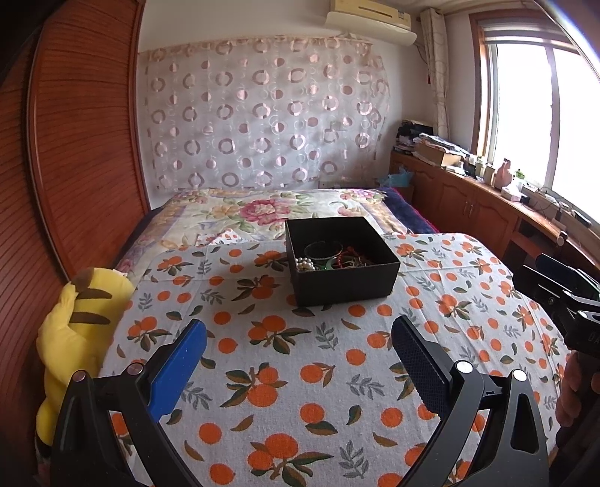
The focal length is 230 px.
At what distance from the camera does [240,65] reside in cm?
143.1

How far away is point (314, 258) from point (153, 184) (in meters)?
2.209

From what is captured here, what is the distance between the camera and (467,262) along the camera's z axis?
0.354m

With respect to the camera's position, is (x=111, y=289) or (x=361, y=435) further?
(x=111, y=289)

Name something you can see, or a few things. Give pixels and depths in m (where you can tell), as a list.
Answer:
- orange-print cloth (284, 359): 0.216 m
- black open box (348, 277): 0.257 m
- yellow striped plush toy (78, 321)
- floral quilt (262, 213): 1.155 m

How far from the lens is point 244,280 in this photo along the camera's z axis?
31.6 cm

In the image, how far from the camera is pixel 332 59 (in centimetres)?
149.5

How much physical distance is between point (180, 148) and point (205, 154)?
26.0cm

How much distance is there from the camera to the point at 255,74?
150.6 cm

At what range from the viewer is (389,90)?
1698 mm

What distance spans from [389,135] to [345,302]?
226.7 centimetres

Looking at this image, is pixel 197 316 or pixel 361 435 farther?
pixel 197 316

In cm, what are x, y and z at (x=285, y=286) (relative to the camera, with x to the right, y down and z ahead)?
(-1.9, 4.2, 30.8)

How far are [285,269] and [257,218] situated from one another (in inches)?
32.38

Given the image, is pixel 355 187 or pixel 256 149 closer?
pixel 256 149

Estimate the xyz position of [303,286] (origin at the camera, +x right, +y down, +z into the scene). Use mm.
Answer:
(4, 34, 254)

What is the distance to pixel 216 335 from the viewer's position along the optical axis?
0.237 meters

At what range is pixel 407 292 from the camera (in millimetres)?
297
